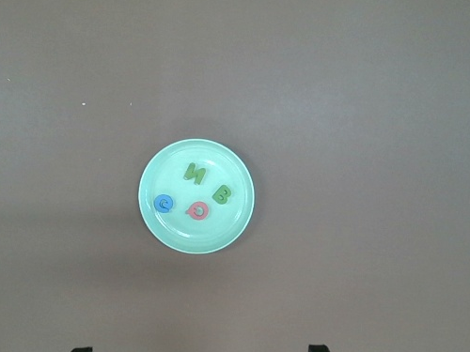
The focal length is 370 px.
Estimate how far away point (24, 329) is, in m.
0.700
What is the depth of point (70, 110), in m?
0.627
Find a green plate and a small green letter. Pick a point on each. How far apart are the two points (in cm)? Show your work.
Green plate: at (196, 188), depth ≈ 64.3 cm
Small green letter: at (224, 192), depth ≈ 64.2 cm
Gap across the image ≈ 4.9 cm
Depth gap = 64.3 - 64.2 = 0.1 cm
Distance = sqrt(gap across the image^2 + depth gap^2) = sqrt(4.9^2 + 0.1^2) = 4.9 cm
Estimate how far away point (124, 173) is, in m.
0.644
